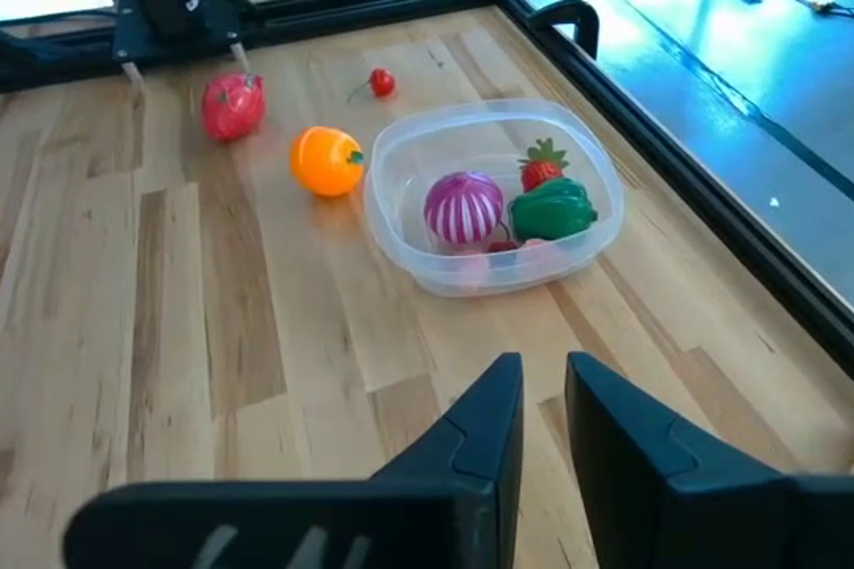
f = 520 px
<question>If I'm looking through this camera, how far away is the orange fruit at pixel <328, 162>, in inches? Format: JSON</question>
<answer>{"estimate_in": 15.2}</answer>
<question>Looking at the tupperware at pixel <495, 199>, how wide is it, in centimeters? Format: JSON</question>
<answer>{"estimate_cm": 17.7}</answer>
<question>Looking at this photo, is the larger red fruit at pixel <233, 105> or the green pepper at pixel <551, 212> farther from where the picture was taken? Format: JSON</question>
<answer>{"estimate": "larger red fruit"}</answer>
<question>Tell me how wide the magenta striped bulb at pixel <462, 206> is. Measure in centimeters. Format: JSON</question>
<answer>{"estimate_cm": 5.3}</answer>
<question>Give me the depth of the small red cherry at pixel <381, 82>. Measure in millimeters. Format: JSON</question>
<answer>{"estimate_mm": 499}</answer>
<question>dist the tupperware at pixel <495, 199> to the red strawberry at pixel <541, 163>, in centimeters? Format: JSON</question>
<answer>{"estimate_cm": 5.3}</answer>
